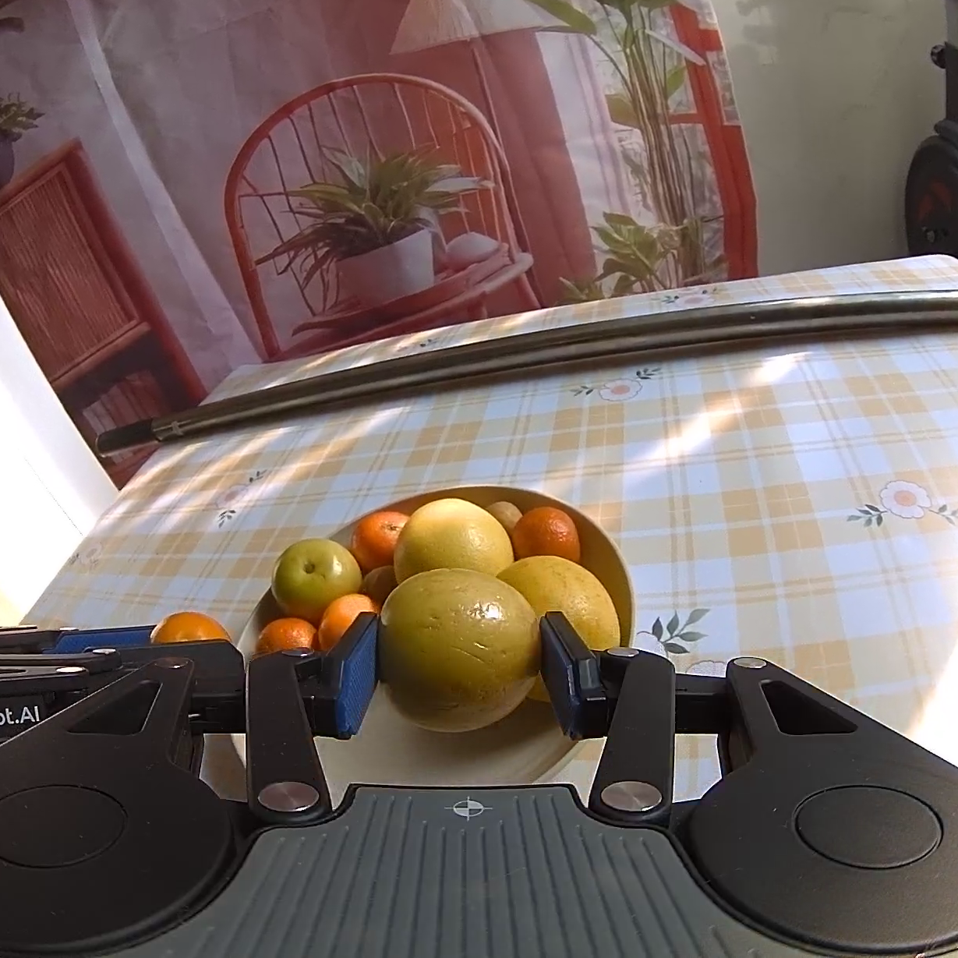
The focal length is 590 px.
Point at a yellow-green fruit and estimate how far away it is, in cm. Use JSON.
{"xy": [461, 662], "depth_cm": 12.6}
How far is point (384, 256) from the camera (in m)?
0.783
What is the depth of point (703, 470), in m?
0.320
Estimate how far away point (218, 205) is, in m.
0.668
